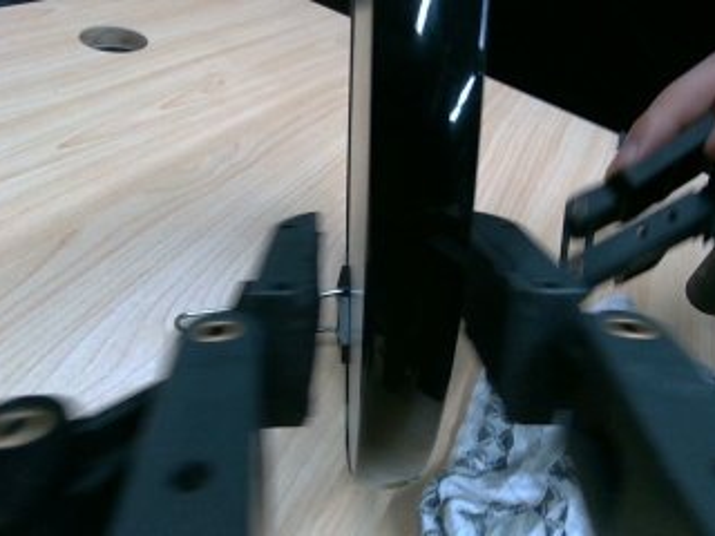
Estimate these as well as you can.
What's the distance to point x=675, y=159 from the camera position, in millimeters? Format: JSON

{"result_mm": 169}

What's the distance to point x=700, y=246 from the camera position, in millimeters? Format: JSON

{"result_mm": 349}

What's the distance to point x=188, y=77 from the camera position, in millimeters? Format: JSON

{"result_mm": 367}

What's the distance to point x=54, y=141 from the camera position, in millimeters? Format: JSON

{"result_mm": 280}

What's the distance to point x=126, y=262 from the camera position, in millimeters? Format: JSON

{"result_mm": 229}

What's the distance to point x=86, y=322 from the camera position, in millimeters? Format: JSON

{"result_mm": 202}

